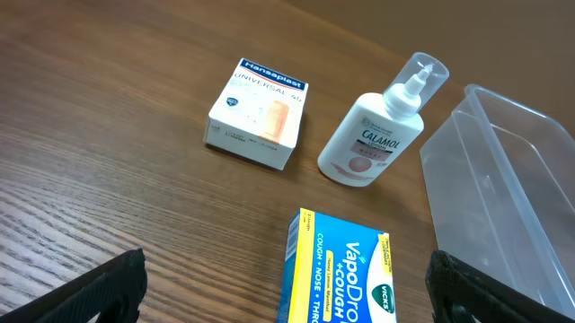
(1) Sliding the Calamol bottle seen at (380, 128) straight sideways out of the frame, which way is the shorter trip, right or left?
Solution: right
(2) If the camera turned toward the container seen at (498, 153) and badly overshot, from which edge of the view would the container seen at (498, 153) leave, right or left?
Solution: left
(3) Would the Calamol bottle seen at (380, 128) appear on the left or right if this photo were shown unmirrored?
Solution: right
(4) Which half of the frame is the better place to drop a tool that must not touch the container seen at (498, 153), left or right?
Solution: left
